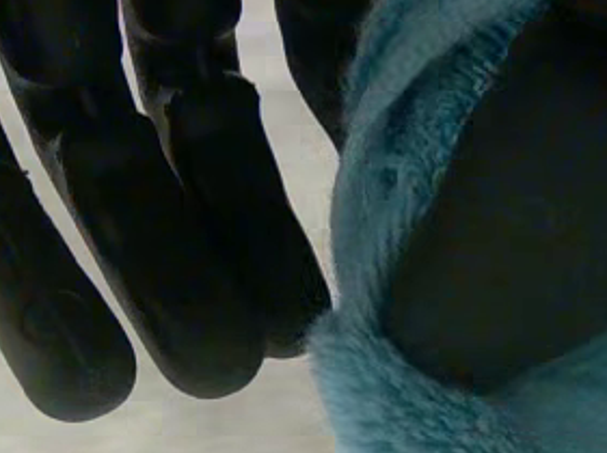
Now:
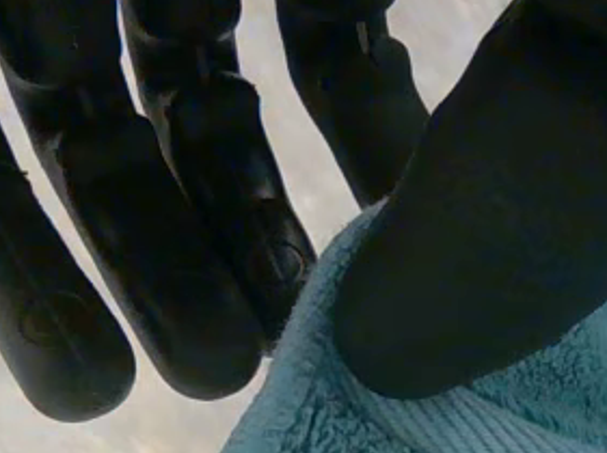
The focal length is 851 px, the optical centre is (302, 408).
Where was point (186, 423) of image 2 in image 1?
out of view
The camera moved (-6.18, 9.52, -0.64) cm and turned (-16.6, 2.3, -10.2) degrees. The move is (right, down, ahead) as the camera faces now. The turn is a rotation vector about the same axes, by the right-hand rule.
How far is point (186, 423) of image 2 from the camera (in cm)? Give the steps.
Match in image 1: out of view, so can't triangulate
Estimated depth: about 65.1 cm
